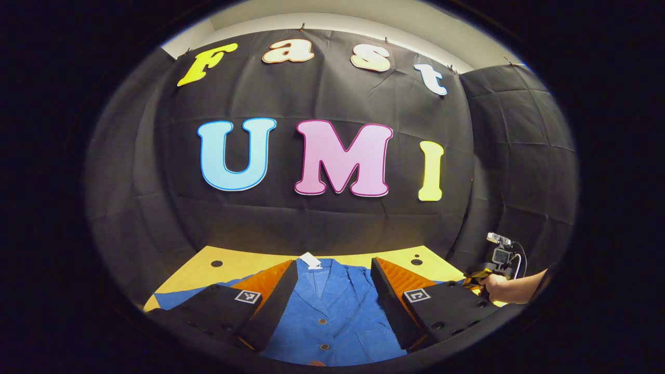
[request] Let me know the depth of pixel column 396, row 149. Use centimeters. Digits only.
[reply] 63.8
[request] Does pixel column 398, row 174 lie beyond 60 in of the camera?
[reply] no
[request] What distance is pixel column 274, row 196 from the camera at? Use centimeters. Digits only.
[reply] 61.2
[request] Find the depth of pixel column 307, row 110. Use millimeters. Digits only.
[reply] 550
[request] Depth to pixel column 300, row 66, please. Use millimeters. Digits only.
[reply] 489
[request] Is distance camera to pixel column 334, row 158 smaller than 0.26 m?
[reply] no
